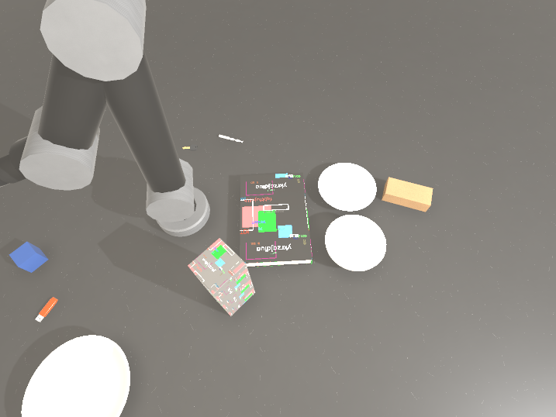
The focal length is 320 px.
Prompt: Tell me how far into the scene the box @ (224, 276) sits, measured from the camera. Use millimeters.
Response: Roughly 530 millimetres

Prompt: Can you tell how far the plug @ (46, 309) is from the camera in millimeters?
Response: Roughly 691 millimetres

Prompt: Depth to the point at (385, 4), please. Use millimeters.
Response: Roughly 1257 millimetres

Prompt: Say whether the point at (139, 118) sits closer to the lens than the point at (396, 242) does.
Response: Yes

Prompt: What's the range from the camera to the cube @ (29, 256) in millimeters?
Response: Roughly 714 millimetres

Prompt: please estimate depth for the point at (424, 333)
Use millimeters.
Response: Roughly 660 millimetres

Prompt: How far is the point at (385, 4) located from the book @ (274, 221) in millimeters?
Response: Roughly 1078 millimetres

